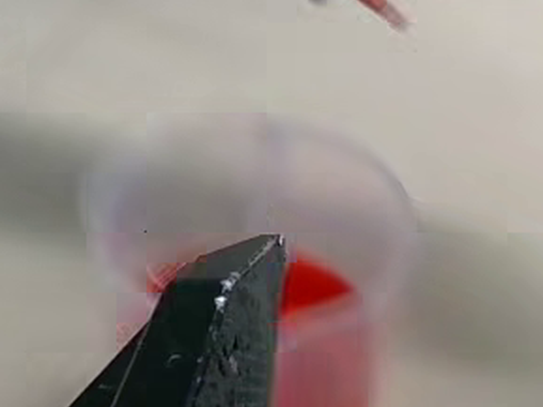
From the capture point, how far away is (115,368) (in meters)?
0.071

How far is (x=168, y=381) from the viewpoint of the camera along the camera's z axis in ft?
0.221

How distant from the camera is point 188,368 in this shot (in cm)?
6.8

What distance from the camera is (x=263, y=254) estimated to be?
0.090m
